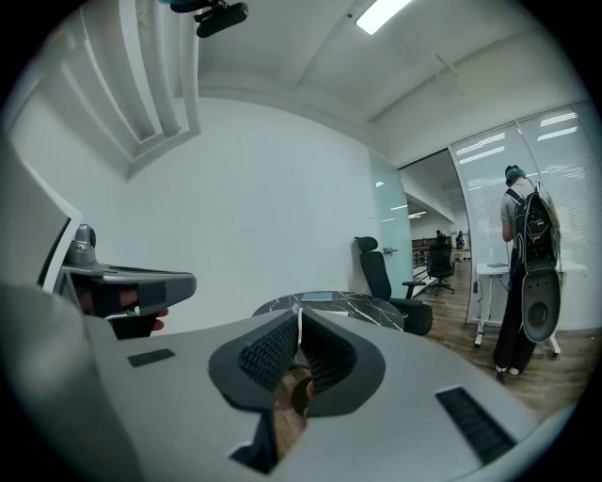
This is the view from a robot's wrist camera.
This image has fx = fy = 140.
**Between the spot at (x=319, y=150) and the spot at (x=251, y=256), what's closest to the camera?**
spot at (x=251, y=256)

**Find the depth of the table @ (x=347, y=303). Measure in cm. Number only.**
81.7

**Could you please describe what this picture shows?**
A fisheye view past a grey gripper with black jaws shows a white-walled office with a dark round table, a black office chair, an open glass door, and a person with a large pack on their back standing at a white desk.

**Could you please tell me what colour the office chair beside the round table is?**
Black

